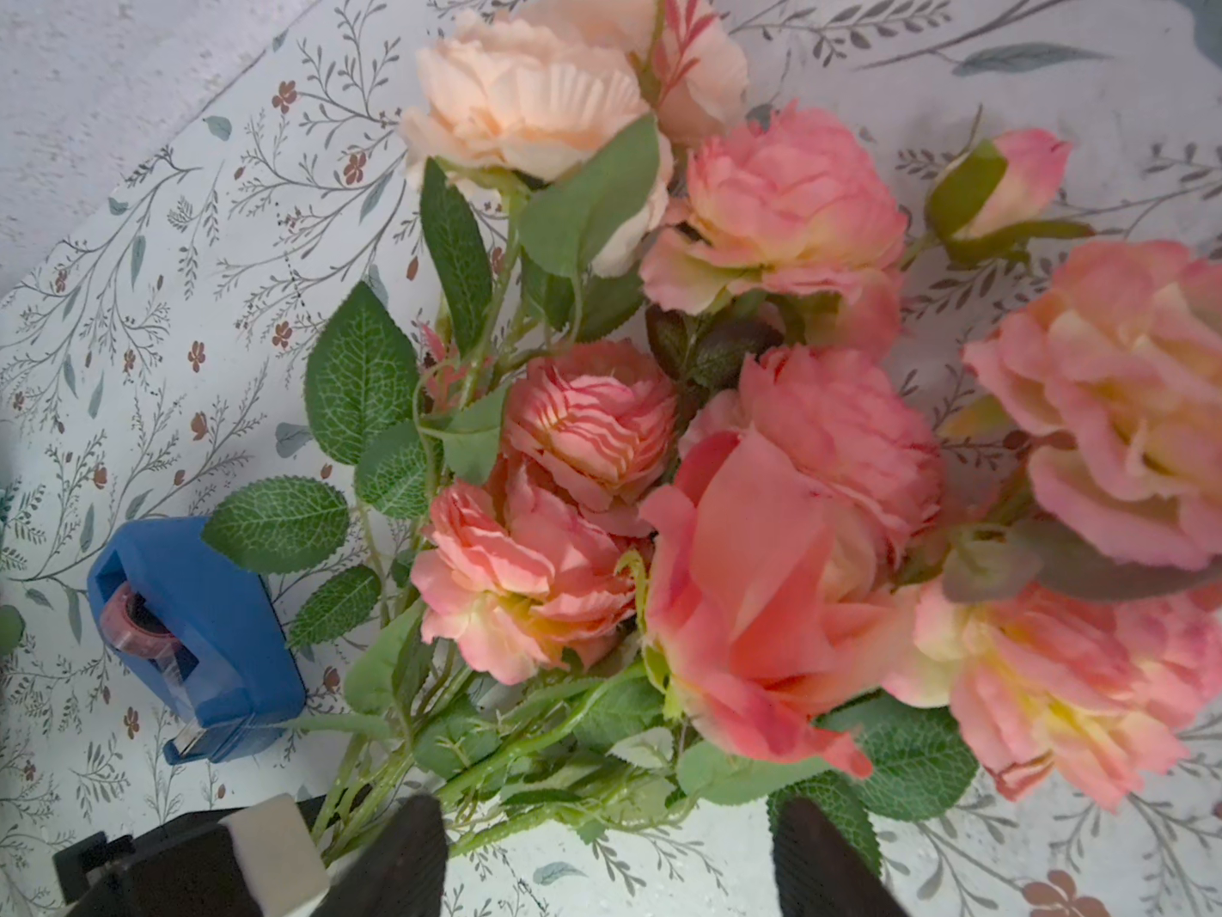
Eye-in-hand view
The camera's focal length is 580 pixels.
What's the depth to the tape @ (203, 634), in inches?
That's 10.7 inches.
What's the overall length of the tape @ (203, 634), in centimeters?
Somewhere around 12.4 centimeters.
